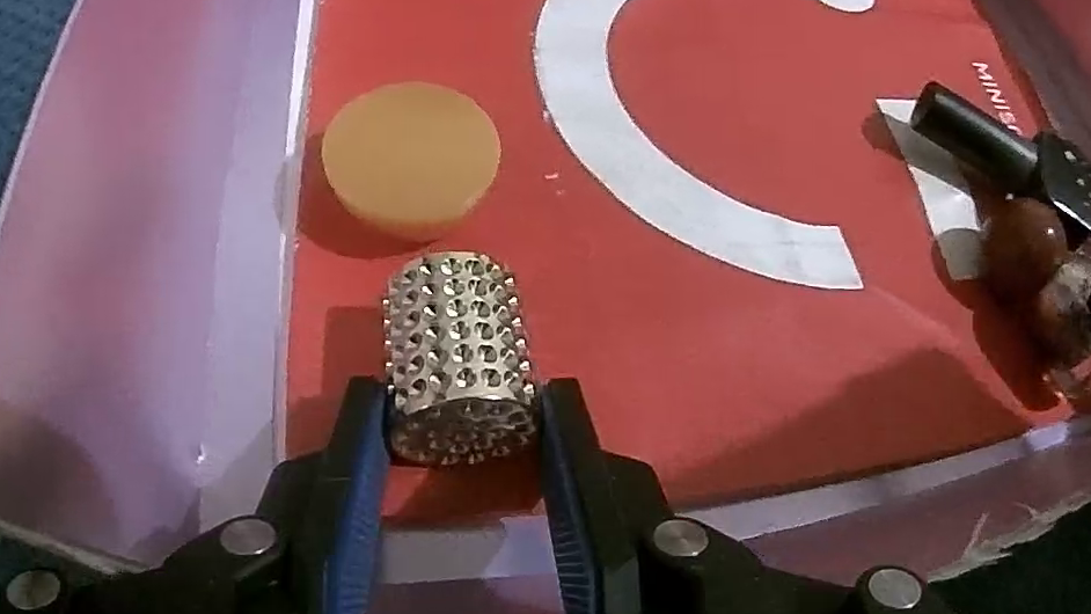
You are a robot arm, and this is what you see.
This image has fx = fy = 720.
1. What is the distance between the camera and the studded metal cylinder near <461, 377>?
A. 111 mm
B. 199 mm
A
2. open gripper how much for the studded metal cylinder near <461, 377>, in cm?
2.3 cm
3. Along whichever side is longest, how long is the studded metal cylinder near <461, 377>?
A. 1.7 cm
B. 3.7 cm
B
